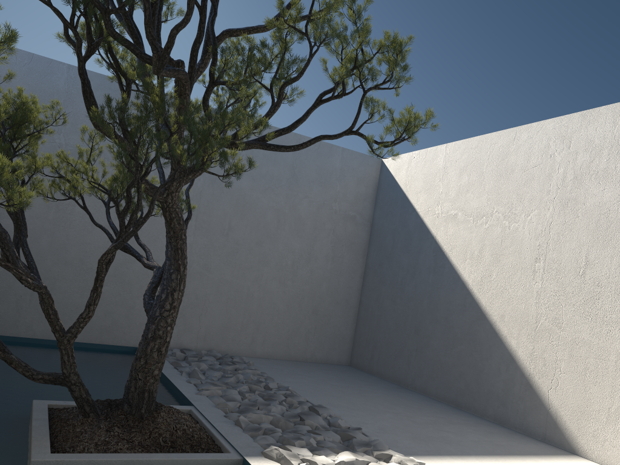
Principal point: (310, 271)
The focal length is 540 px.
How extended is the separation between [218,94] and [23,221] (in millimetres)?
1483

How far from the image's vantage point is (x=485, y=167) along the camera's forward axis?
17.7ft

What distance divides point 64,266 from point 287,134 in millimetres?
2925

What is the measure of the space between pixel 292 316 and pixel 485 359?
2.47m

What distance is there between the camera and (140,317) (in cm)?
578

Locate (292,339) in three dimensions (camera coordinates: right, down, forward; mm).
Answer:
(-213, 848, 6618)

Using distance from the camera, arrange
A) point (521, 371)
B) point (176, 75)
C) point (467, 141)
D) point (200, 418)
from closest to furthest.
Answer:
point (176, 75) → point (200, 418) → point (521, 371) → point (467, 141)

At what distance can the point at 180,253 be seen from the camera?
9.99 ft

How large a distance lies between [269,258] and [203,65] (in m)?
3.79

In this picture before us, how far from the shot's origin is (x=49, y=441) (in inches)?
107

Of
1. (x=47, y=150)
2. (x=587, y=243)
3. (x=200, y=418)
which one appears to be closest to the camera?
(x=200, y=418)

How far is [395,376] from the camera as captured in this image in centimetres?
614

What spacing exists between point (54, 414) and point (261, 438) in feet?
3.93

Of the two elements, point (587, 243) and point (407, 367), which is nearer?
point (587, 243)

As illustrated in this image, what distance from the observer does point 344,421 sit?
392 cm

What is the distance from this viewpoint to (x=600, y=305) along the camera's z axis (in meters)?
4.08

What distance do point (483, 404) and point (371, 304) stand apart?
217 centimetres

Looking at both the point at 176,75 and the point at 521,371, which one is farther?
the point at 521,371

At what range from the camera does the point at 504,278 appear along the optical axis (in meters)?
4.95

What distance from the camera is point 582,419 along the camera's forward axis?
13.3 ft

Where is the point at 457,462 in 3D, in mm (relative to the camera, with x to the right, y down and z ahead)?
(922, 1198, 3351)

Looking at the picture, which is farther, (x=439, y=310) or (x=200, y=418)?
(x=439, y=310)

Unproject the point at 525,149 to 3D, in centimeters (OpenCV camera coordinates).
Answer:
(200, -113, 497)
